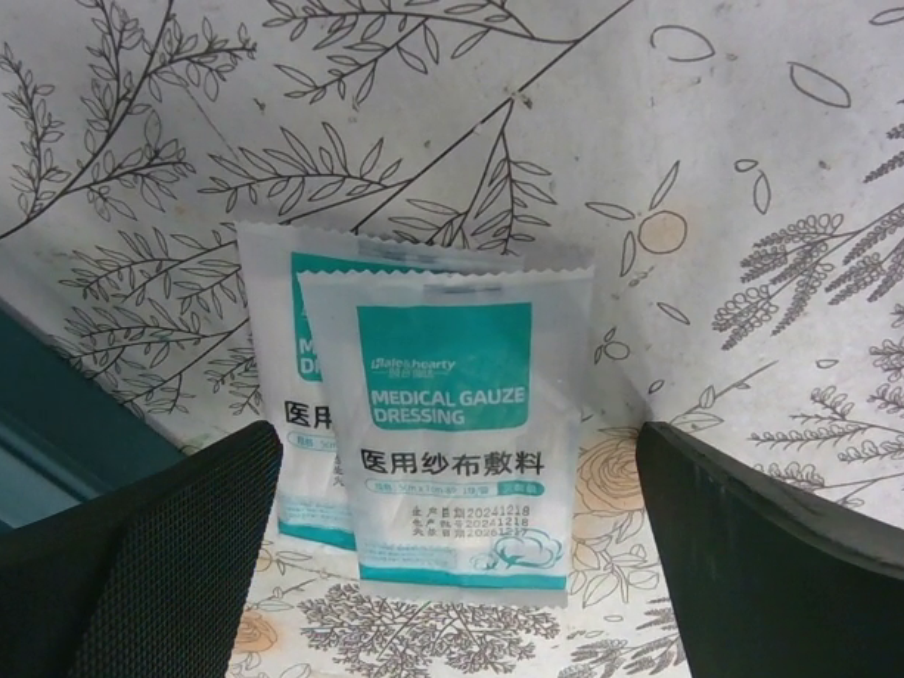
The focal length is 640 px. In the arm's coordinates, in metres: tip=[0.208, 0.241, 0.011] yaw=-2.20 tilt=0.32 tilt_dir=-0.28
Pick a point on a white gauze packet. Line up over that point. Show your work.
White gauze packet: at (450, 350)
Going straight down, the gripper lands at: (459, 439)
Error right in the image ≈ -0.002 m
Error up in the image ≈ 0.026 m
Image right, in the arm's axes = (cos(yaw), sin(yaw)) = (cos(-2.20), sin(-2.20)) = (-0.589, -0.808)
Image up, in the arm's axes = (-sin(yaw), cos(yaw)) = (0.808, -0.589)
Move = error right × image right + error up × image up = -0.002 × (-0.589, -0.808) + 0.026 × (0.808, -0.589) = (0.022, -0.014) m
New position = tip + move = (0.208, 0.241) + (0.022, -0.014) = (0.230, 0.227) m
Length of the move = √(0.022² + (-0.014)²) = 0.026 m
Lined up to begin with (within 0.02 m)? 0.026 ≥ 0.02, so no
